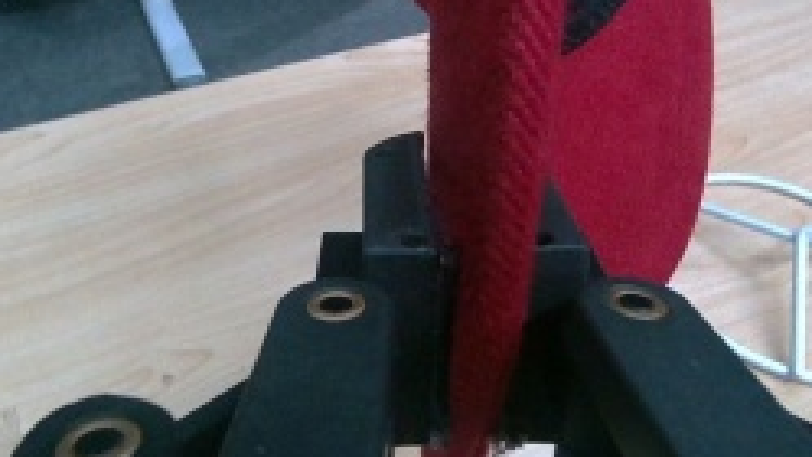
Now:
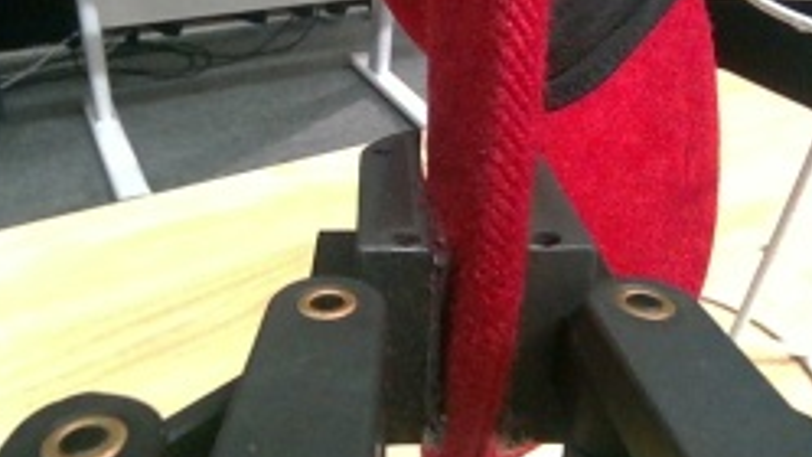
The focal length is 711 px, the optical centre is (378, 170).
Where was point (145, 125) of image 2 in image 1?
[195, 4]
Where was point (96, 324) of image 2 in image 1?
[190, 204]
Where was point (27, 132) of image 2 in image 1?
[80, 10]
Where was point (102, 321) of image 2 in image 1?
[195, 201]
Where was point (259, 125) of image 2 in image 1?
[309, 5]
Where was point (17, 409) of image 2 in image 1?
[126, 282]
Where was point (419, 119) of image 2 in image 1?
hidden
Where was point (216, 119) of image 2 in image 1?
out of view
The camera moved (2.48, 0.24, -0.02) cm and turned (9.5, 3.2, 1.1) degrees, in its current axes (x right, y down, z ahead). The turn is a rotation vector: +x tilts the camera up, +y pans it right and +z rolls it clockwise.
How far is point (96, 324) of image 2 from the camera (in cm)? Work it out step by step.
Match in image 1: (190, 204)
Lens distortion: small
Without the rotation = (190, 204) rotated by (-9.5, -3.2, -1.1) degrees = (144, 330)
Disparity in x = 144 − 96 = 48 px
Pixels from centre = 144 − 378 = -234 px
Depth = (focal length × move right − pixels from centre × move ahead) / disparity = (711 × 2.48 − (-234) × (-0.02)) / 48 = (1763.28 − 4.68) / 48 = 1758.6 / 48 = 36.6 cm
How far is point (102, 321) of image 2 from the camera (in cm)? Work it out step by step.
Match in image 1: (195, 201)
Lens distortion: small
Without the rotation = (195, 201) rotated by (-9.5, -3.2, -1.1) degrees = (149, 327)
Disparity in x = 149 − 102 = 47 px
Pixels from centre = 149 − 378 = -229 px
Depth = (focal length × move right − pixels from centre × move ahead) / disparity = (711 × 2.48 − (-229) × (-0.02)) / 47 = (1763.28 − 4.58) / 47 = 1758.7 / 47 = 37.4 cm
